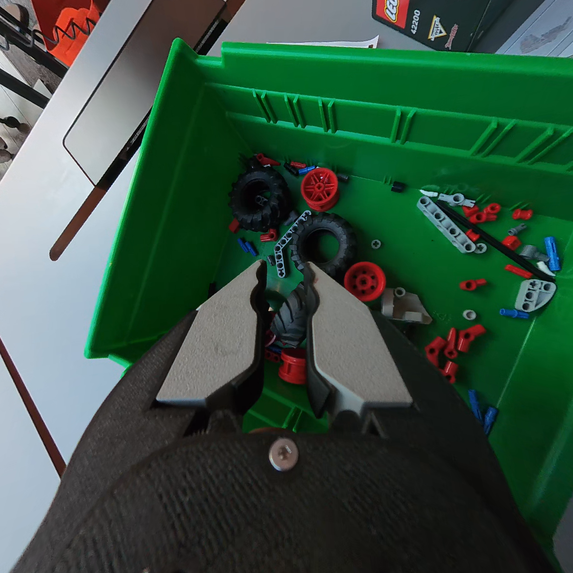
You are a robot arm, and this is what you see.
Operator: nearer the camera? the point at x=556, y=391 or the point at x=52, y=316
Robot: point at x=556, y=391
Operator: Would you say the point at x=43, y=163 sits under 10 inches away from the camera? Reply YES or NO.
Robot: NO
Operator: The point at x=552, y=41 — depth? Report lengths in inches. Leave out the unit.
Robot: 6.8
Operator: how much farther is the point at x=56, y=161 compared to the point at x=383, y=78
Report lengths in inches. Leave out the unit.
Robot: 8.1
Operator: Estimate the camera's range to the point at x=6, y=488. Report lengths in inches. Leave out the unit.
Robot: 13.1
